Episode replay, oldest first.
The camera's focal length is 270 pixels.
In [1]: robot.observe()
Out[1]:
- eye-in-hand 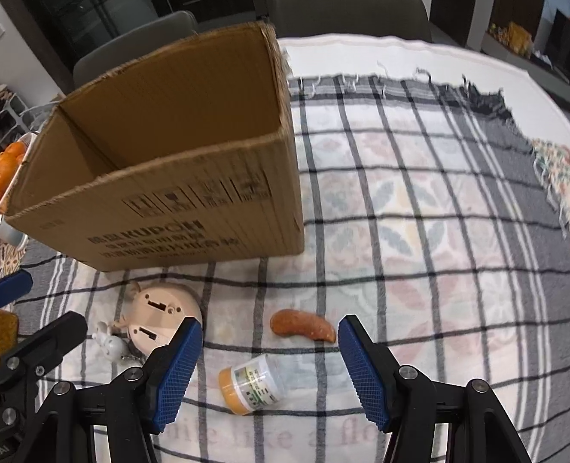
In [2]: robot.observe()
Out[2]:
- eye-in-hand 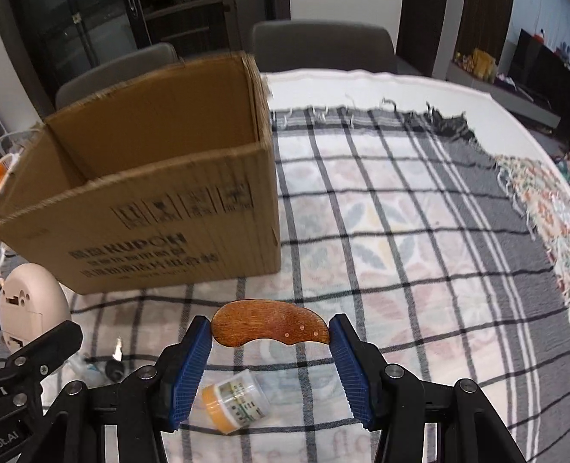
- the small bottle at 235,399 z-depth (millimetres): 150
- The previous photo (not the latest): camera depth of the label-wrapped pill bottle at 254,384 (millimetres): 160
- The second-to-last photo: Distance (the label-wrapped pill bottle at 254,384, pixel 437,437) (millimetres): 175
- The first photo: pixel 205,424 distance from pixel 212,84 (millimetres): 311
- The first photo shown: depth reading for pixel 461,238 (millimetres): 229
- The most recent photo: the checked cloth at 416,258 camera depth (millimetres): 251
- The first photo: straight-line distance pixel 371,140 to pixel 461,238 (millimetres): 151
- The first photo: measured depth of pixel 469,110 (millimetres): 312
